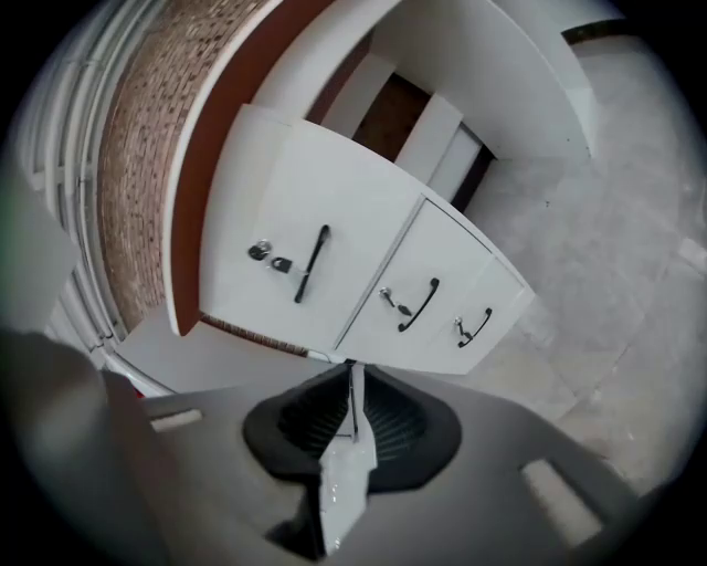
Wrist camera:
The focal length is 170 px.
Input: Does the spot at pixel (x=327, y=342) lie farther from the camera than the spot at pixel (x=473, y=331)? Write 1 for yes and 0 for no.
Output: 0
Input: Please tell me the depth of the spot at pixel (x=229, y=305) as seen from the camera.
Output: The depth is 9.4 in.
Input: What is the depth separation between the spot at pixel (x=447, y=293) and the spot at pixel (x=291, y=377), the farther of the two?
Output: About 26.2 in further away.
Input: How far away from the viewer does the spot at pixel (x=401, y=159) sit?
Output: Around 20.7 in.
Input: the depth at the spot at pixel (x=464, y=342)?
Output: Its depth is about 14.5 in.
